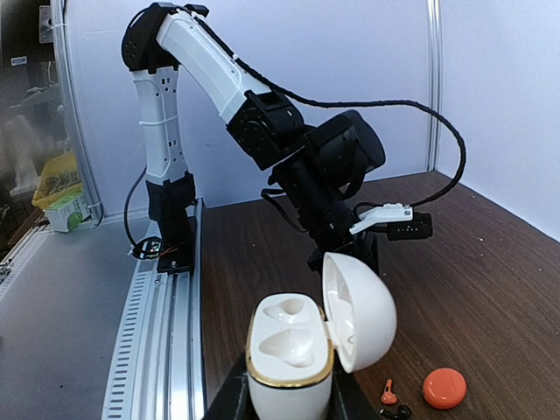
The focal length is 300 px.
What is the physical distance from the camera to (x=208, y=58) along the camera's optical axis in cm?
32.2

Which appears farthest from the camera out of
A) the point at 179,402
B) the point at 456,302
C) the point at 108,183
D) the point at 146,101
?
the point at 108,183

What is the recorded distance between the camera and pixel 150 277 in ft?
1.560

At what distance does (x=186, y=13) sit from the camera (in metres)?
0.329

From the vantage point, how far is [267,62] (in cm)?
66.0

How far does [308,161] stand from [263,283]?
0.218 metres

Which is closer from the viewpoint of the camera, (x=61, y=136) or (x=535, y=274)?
(x=535, y=274)

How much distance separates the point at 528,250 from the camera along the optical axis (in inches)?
17.25

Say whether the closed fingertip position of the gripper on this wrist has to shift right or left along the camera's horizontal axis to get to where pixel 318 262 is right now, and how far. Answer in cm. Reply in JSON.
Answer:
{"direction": "right", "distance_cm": 3.7}

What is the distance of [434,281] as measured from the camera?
1.365 feet

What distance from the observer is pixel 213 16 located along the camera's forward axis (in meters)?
0.581

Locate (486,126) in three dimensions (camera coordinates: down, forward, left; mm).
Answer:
(-214, 634, -528)

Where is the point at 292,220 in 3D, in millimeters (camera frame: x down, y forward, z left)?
(25, 633, -18)

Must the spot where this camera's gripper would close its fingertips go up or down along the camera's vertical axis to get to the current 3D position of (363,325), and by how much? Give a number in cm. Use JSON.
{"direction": "up", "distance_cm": 2.7}

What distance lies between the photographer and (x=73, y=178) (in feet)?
2.480

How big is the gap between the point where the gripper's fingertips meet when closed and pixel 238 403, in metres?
0.031

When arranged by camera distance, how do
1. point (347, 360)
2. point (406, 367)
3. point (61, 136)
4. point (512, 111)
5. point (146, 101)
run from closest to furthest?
point (347, 360) → point (406, 367) → point (146, 101) → point (512, 111) → point (61, 136)

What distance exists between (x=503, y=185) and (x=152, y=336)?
81.5cm

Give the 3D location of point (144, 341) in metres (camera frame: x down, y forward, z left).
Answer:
(0.182, 0.347, 0.190)

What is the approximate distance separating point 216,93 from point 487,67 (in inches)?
26.85

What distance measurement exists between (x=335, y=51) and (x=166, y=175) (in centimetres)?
52.3

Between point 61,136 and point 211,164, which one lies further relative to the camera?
point 61,136

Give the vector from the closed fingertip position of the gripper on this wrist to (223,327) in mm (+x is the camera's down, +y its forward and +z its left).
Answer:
(107, 282, 84)

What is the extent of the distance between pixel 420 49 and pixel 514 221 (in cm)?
54.6

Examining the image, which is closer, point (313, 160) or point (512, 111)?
point (313, 160)

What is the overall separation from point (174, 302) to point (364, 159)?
34.3 centimetres

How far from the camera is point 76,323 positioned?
37.0 cm
